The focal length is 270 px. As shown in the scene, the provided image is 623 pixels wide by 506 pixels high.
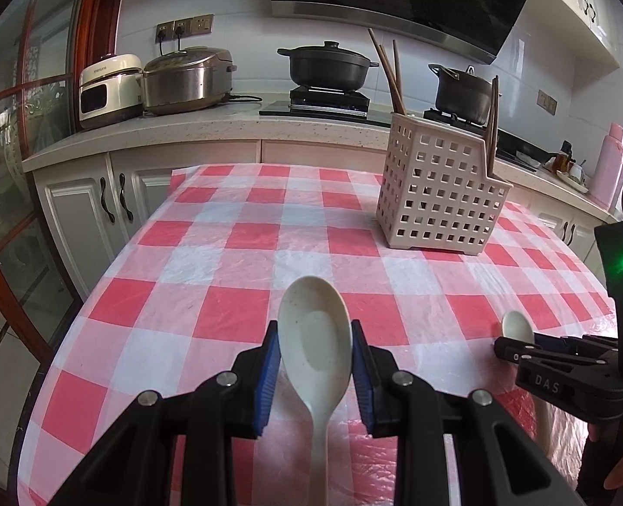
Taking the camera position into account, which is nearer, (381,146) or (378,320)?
(378,320)

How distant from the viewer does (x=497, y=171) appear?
0.514 meters

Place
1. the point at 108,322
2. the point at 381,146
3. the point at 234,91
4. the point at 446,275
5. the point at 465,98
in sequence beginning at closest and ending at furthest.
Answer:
the point at 108,322 → the point at 446,275 → the point at 381,146 → the point at 465,98 → the point at 234,91

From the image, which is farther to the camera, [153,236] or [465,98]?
[465,98]

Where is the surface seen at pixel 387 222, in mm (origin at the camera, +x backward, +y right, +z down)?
(-308, 90, -37)

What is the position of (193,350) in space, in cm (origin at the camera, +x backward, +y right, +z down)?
(-17.5, -8.7, 7.1)

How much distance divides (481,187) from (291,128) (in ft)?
1.162

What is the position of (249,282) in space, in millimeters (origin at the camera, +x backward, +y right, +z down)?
(-241, -57, 26)

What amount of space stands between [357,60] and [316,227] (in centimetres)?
56.3

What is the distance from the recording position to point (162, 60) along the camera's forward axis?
53.3cm

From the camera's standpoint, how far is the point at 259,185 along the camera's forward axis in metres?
0.432

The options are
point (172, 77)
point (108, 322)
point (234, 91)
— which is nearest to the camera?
point (108, 322)

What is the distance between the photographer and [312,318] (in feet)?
0.412

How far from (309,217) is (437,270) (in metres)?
0.173

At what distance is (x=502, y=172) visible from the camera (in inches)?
20.21

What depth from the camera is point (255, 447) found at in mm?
124

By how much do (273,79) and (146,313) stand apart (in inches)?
40.33

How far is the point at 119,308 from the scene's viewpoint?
194 mm

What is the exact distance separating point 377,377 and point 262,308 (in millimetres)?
155

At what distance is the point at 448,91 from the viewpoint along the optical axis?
66.1cm

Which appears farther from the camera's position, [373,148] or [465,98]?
[465,98]

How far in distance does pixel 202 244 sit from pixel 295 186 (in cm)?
20.8

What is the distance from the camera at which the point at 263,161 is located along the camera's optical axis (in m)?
0.532
